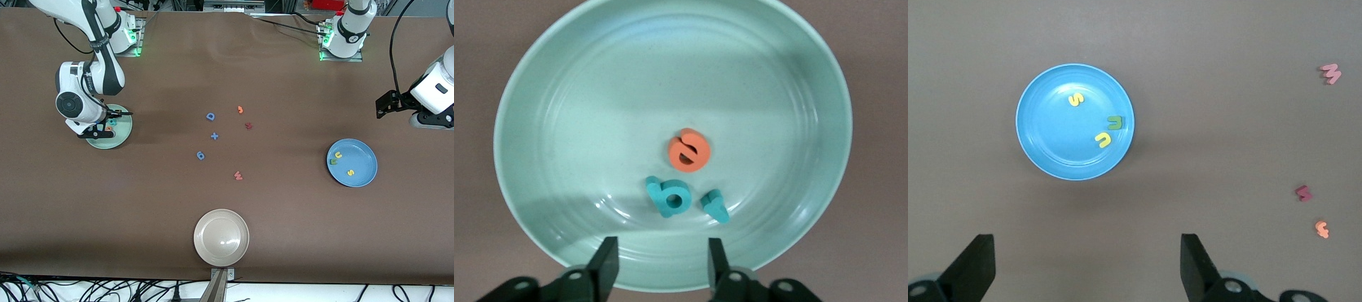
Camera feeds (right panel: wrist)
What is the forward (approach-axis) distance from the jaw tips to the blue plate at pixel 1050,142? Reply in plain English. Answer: The forward offset of the blue plate at pixel 1050,142 from the gripper's fingertips along the approach axis is 384 millimeters.
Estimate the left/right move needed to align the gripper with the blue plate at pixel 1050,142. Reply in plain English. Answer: Measured left/right from the fingertips, the blue plate at pixel 1050,142 sits 91 millimeters left.
